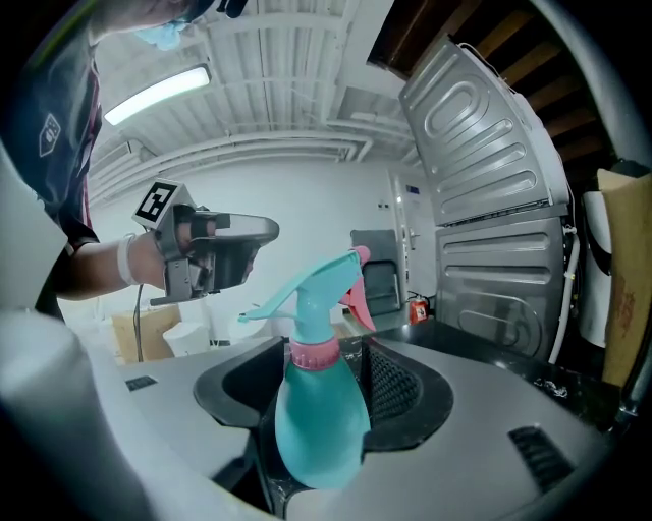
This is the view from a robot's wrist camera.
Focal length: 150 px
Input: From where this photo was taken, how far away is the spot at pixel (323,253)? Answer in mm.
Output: ~1942 mm
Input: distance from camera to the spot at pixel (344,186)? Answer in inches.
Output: ~79.2 in
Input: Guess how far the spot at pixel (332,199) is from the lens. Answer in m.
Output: ~1.978 m
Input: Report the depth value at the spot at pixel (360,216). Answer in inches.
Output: ~80.3 in
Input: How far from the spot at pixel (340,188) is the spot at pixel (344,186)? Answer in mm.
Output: ~71 mm
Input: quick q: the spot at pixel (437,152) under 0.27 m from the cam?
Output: No
